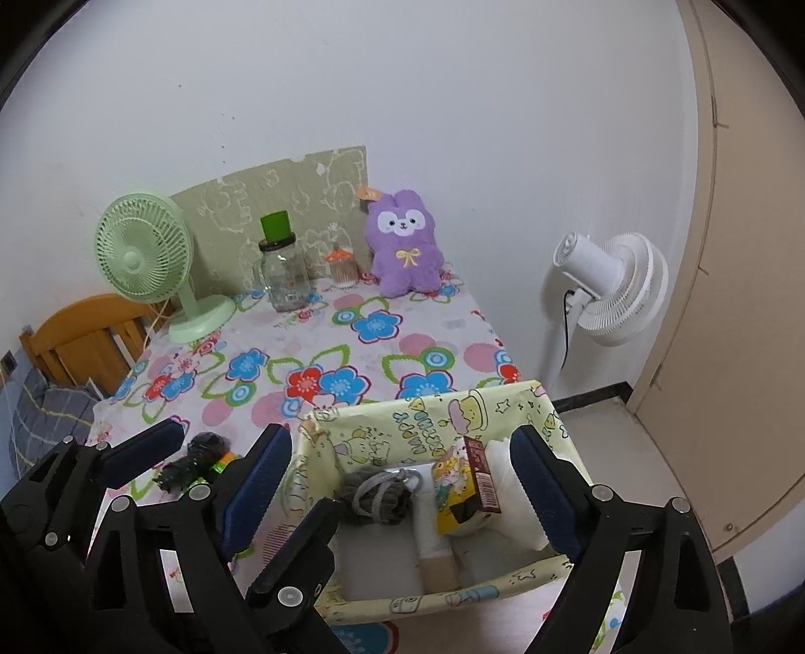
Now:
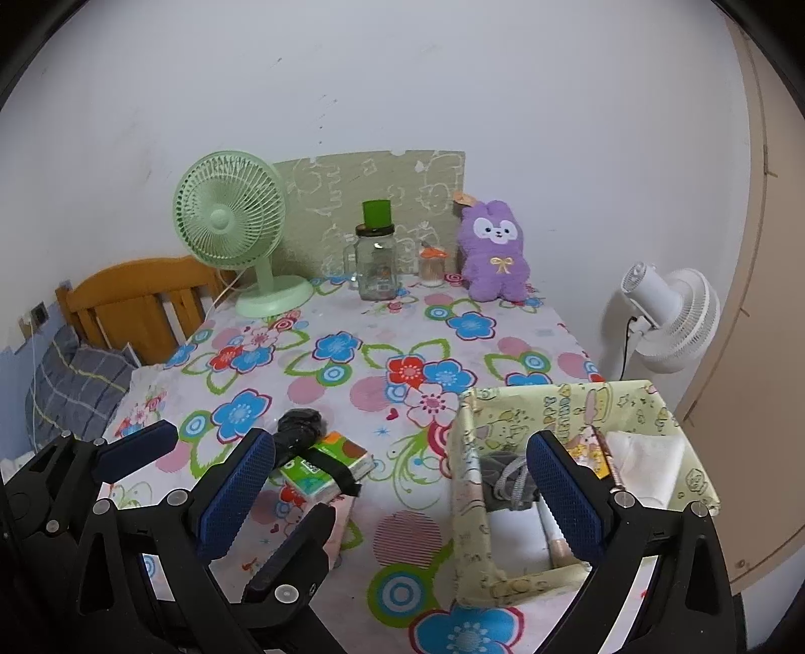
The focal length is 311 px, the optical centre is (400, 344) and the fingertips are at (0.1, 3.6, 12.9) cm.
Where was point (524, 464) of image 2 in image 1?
[383, 480]
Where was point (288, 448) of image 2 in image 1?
[187, 471]
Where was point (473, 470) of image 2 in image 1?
[293, 496]
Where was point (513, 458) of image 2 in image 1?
[374, 473]
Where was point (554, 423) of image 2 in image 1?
[418, 436]
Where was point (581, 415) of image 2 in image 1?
[449, 426]
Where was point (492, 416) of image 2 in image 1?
[344, 435]
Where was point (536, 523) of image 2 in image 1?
[407, 539]
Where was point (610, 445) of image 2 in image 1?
[488, 458]
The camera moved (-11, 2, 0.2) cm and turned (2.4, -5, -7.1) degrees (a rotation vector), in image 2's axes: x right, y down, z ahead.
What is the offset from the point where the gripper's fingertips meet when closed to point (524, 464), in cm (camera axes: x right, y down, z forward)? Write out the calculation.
Same point in image 1: (383, 480)
Lens distortion: too large to triangulate
Estimated depth ≈ 22.6 cm
Right of the camera ≈ 10.1 cm
Down from the camera ≈ 9.8 cm
From the fingertips = (right, down, depth) − fingertips = (10.1, 9.8, 22.6) − (0.1, 3.6, 12.9) = (10.0, 6.2, 9.7) cm
If I closed now, would that point be between the fingertips? no
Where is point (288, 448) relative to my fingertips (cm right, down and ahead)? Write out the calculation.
Same point in image 1: (187, 471)
Lens distortion: too large to triangulate
Estimated depth ≈ 25.7 cm
Right of the camera ≈ -10.1 cm
Down from the camera ≈ 9.4 cm
From the fingertips = (right, down, depth) − fingertips = (-10.1, 9.4, 25.7) − (0.1, 3.6, 12.9) = (-10.2, 5.8, 12.8) cm
If I closed now, would that point be between the fingertips? no
